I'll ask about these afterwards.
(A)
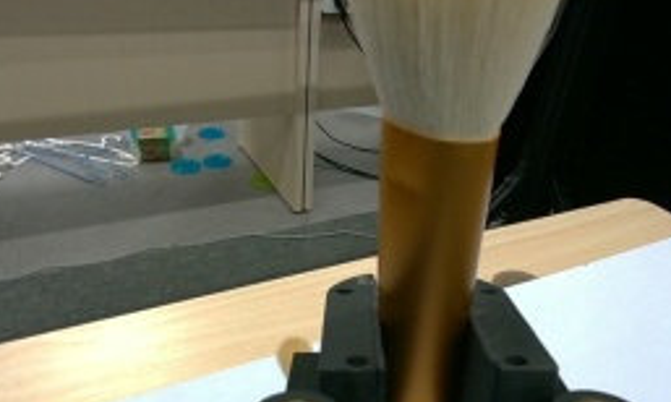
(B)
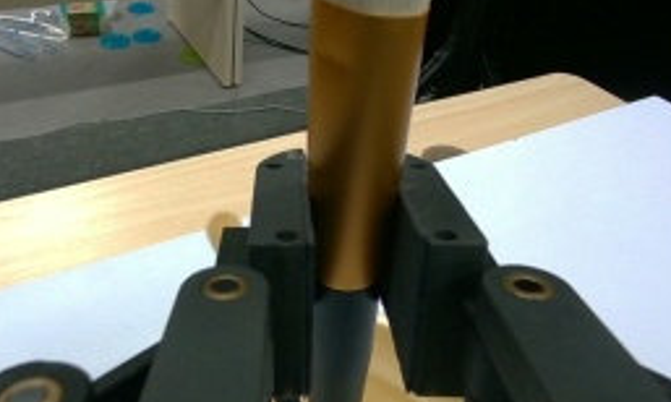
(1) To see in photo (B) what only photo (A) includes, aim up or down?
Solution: up
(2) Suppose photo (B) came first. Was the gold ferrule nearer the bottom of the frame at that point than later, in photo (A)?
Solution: no
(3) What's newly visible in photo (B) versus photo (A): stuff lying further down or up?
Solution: down
